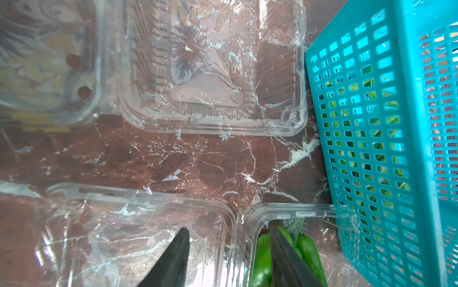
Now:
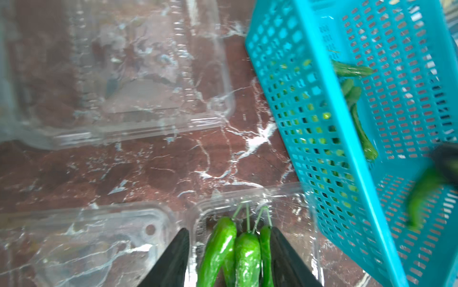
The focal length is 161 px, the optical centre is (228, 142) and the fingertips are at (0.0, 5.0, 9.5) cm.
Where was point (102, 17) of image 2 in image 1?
[184, 4]
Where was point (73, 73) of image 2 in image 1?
[150, 54]
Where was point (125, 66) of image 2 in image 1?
[195, 57]
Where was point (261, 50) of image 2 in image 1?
[326, 66]
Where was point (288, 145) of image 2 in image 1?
[329, 164]
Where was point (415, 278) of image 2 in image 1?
out of view
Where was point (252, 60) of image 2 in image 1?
[310, 73]
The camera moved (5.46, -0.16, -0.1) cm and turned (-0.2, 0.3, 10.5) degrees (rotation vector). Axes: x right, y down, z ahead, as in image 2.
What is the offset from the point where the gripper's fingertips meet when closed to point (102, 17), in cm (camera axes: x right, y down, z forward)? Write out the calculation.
Match in image 1: (184, 4)
Lens distortion: small
With the camera's turn undone = (184, 4) rotated by (0.2, -0.3, -10.5) degrees = (158, 13)
Parallax in x = 158 − 102 = 56 px
Pixels from centre = 158 − 228 = -70 px
Depth = (focal length × move right − pixels from centre × move ahead) / parallax = (161 × 5.46 − (-70) × (-0.1)) / 56 = (879.06 − 7) / 56 = 872.06 / 56 = 15.6 cm
Right of the camera ≈ -12.2 cm
Down from the camera ≈ -11.4 cm
From the fingertips = (right, down, depth) − fingertips = (-12.2, -11.4, 15.6) − (0.0, 5.0, 9.5) = (-12.2, -16.4, 6.1) cm
Between the fingers? no
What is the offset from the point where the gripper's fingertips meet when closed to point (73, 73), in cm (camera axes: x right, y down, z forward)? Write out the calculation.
Match in image 1: (150, 54)
Lens distortion: small
With the camera's turn undone = (150, 54) rotated by (0.2, -0.3, -10.5) degrees = (134, 69)
Parallax in x = 134 − 73 = 61 px
Pixels from centre = 134 − 228 = -94 px
Depth = (focal length × move right − pixels from centre × move ahead) / parallax = (161 × 5.46 − (-94) × (-0.1)) / 61 = (879.06 − 9.4) / 61 = 869.66 / 61 = 14.3 cm
Right of the camera ≈ -13.9 cm
Down from the camera ≈ -5.8 cm
From the fingertips = (right, down, depth) − fingertips = (-13.9, -5.8, 14.3) − (0.0, 5.0, 9.5) = (-13.9, -10.8, 4.8) cm
Between the fingers? no
